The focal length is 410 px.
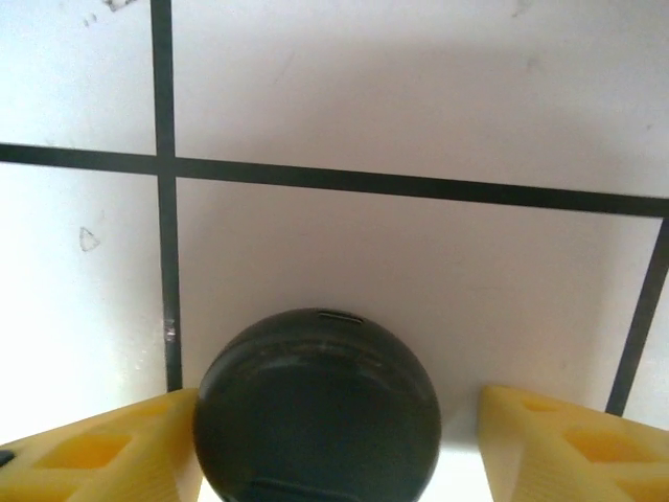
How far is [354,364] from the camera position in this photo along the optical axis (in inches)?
2.84

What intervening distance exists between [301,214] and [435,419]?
1.85 inches

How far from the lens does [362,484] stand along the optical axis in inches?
2.98

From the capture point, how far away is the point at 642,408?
3.52 inches

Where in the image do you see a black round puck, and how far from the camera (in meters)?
(314, 377), 0.072 meters

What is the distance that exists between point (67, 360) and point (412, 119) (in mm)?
95

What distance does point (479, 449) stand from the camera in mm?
91

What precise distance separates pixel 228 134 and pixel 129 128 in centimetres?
2.0

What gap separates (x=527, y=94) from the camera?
0.242ft

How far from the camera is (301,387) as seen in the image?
73mm

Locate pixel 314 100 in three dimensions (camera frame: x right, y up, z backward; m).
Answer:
(-0.004, 0.029, -0.077)

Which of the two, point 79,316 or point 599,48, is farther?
point 79,316

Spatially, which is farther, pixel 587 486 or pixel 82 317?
pixel 82 317

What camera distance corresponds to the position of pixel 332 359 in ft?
0.236

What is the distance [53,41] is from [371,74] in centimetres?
6.0

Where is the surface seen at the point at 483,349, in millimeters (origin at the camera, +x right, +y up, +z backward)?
(32, -20, -88)

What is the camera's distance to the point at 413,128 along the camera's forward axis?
7.7cm
